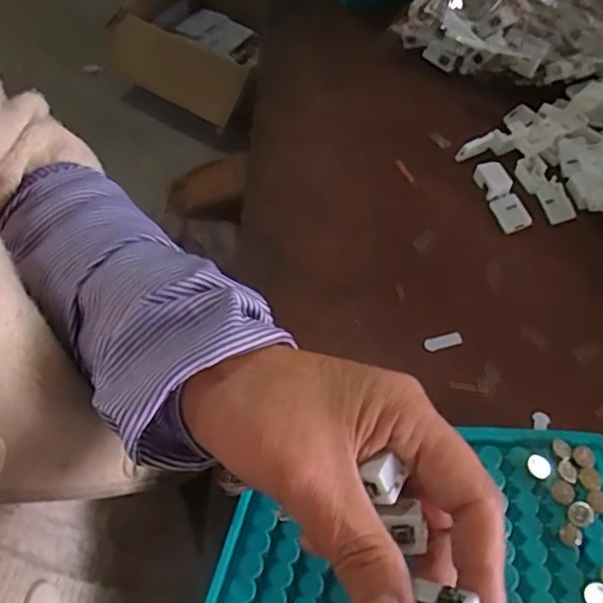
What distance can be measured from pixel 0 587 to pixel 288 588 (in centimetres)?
13.0

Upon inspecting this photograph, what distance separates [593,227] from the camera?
42.2cm

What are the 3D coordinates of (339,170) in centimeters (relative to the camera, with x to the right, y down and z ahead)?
(2.8, -9.6, 44.7)

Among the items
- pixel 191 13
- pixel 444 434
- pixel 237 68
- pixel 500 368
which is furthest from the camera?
pixel 191 13

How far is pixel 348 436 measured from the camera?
21.3 cm

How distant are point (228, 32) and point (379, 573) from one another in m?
1.68

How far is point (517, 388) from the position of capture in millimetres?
363

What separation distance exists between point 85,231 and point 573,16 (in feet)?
1.34

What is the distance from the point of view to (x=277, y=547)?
0.31 m

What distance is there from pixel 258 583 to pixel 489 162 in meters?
0.32

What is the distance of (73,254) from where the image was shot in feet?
0.94

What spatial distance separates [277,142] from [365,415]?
293 mm

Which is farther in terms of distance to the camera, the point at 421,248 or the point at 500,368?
the point at 421,248

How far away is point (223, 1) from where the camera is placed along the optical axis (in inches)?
63.40

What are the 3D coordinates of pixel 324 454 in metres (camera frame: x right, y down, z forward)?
(0.008, 0.053, 0.209)

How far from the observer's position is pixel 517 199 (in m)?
0.43

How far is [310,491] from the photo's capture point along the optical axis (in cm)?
20.5

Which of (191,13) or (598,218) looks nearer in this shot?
(598,218)

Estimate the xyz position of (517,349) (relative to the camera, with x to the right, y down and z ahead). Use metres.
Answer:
(0.134, 0.030, 0.376)

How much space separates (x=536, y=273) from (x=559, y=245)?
31 millimetres

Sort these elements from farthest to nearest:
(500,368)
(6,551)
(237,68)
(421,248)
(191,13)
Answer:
(191,13)
(237,68)
(421,248)
(500,368)
(6,551)

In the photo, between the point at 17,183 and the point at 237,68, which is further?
the point at 237,68

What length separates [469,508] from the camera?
8.17 inches
